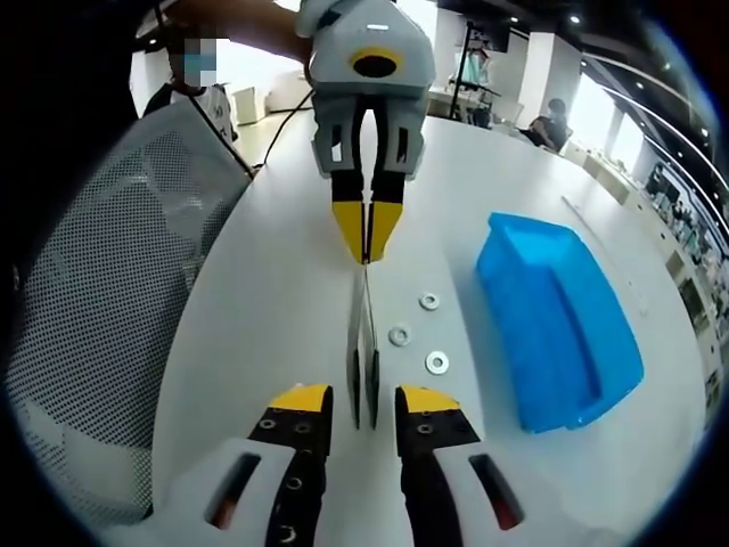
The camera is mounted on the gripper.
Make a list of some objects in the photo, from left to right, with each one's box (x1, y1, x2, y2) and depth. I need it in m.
metal washer: [388, 325, 411, 346]; 0.159 m
metal washer: [419, 293, 440, 311]; 0.178 m
metal washer: [425, 351, 450, 375]; 0.148 m

